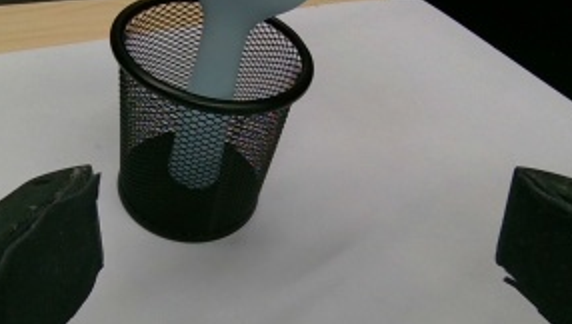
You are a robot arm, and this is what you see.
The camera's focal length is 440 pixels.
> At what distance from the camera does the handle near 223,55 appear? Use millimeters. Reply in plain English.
That's 196 mm.
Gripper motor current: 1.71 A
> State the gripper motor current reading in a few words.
1.71 A
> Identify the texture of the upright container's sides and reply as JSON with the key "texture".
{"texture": "wire mesh"}
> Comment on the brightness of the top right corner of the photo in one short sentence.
The top right corner is very dark, almost black.
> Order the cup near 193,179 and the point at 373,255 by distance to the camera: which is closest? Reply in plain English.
Should be the cup near 193,179.
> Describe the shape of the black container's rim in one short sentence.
The rim is round, appearing as an oval from this angle.
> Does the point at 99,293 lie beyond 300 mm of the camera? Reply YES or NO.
NO
